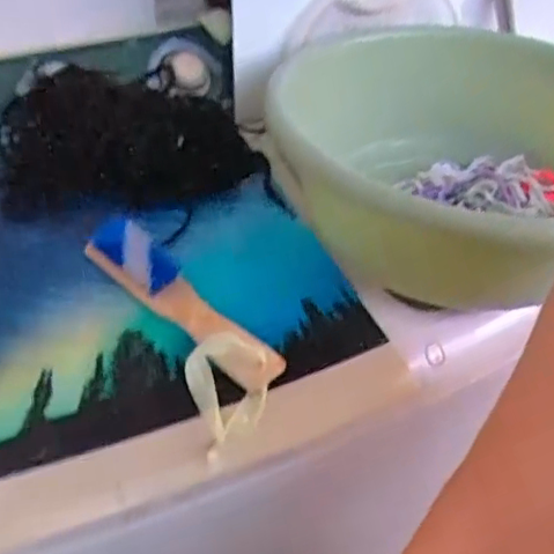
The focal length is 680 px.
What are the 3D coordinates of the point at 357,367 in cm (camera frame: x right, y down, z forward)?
(6.8, 7.5, 56.5)

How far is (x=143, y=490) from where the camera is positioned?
0.484 metres

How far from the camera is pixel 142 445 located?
0.498 metres

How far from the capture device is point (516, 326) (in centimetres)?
61.1

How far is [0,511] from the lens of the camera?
46.1cm

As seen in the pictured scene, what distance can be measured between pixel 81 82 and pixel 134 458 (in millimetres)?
382

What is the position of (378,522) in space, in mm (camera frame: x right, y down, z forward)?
(105, 252, 699)

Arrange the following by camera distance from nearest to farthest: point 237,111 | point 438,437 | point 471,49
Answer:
point 438,437 → point 237,111 → point 471,49

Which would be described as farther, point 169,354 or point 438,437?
point 438,437

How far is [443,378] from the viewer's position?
595 mm

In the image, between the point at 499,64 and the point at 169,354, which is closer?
the point at 169,354

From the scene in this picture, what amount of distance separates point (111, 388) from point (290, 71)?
35.9 centimetres

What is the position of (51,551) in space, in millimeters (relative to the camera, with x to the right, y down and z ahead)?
(-155, 189, 472)

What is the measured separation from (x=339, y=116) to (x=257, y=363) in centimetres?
33.6

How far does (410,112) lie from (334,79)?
0.389 feet

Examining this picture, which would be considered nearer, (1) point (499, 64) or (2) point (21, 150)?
(2) point (21, 150)

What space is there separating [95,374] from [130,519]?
11.4 centimetres

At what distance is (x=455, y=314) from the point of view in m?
0.602

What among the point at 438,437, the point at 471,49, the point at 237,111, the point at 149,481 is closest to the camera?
the point at 149,481

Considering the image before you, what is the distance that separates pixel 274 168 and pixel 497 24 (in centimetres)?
48.4

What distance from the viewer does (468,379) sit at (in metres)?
0.601

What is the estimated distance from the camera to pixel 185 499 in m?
0.501

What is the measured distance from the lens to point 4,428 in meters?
0.500
